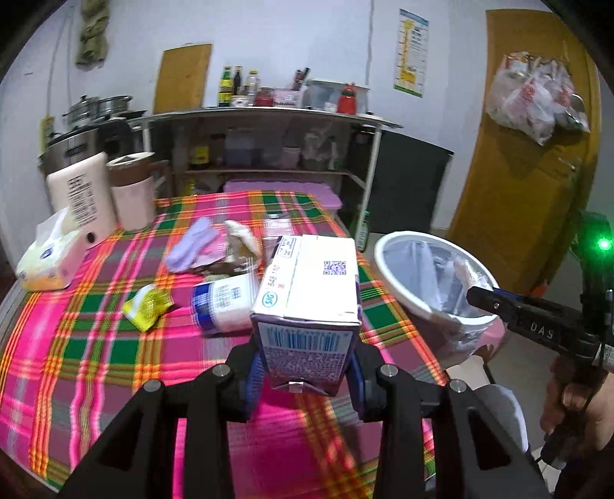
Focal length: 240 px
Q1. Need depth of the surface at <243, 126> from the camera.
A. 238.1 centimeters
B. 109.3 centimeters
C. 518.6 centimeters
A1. B.

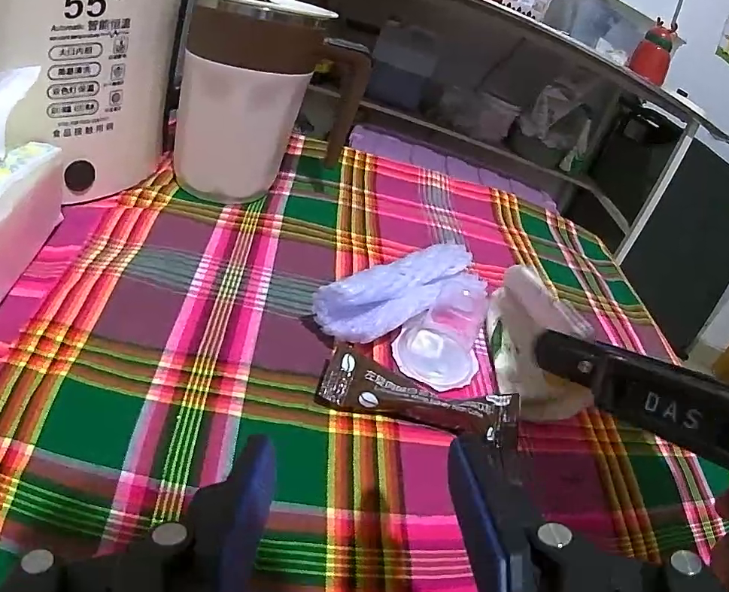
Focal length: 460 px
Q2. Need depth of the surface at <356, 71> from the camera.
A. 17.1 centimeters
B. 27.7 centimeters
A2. B.

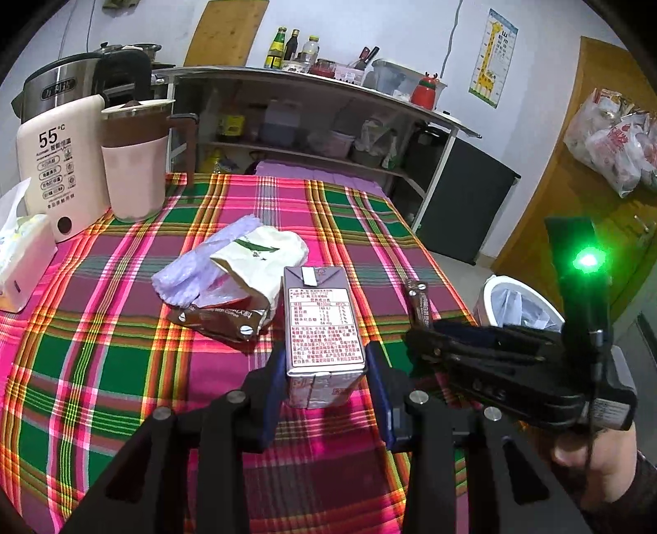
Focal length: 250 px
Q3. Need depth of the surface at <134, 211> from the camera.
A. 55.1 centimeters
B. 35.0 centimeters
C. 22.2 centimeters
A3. C.

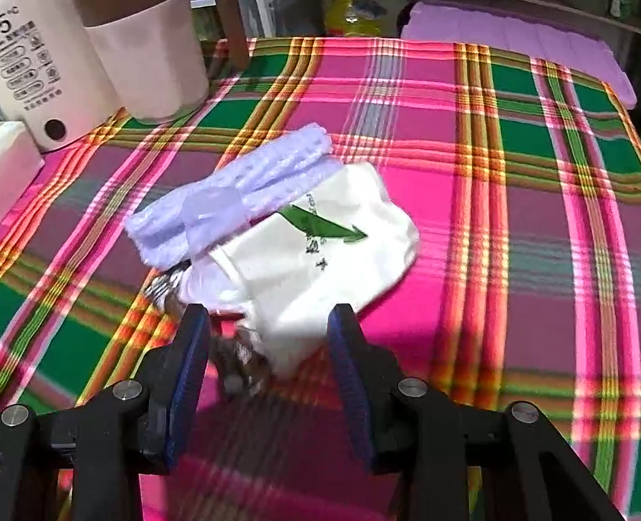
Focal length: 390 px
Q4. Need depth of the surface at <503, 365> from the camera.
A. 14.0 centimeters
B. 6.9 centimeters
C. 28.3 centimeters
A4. A.

